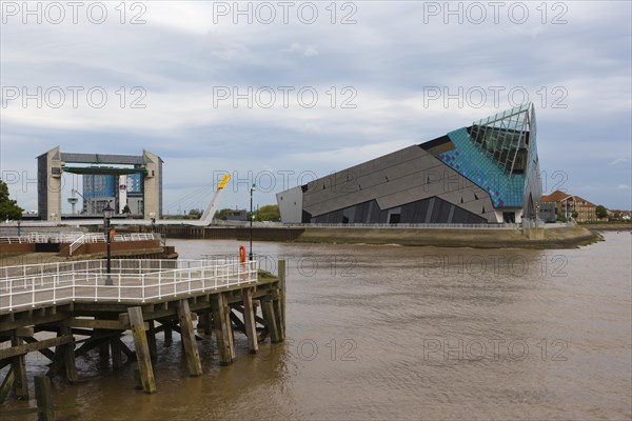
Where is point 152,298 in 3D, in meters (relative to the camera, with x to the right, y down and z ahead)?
(-4.55, 2.45, 17.92)

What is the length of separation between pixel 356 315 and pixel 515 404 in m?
13.3

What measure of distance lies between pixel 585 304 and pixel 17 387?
27.2 metres

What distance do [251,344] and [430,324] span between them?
30.5ft

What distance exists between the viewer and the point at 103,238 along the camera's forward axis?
43.8 metres

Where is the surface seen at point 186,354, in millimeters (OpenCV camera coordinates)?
(-3788, 4220, 18922)

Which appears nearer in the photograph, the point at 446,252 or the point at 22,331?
the point at 22,331

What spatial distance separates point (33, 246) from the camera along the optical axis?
128 feet

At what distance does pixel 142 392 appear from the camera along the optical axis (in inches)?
690

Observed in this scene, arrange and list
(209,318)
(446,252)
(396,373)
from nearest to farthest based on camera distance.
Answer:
(396,373), (209,318), (446,252)

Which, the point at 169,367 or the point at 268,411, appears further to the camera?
the point at 169,367

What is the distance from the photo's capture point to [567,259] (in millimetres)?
63375

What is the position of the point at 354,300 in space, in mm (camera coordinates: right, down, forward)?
(2061, 4829, 34562)

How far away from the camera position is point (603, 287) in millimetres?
39875

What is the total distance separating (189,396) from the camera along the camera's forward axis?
1738 centimetres

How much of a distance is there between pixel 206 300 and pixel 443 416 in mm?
8035

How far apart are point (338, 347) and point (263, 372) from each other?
4190 millimetres

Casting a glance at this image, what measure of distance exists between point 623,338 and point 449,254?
46934 mm

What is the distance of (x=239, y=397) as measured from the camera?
17500 millimetres

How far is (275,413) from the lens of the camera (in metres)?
16.5

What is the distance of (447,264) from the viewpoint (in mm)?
57469

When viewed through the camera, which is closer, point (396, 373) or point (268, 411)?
point (268, 411)

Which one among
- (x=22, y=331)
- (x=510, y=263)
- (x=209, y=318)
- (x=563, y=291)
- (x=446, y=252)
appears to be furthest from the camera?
(x=446, y=252)
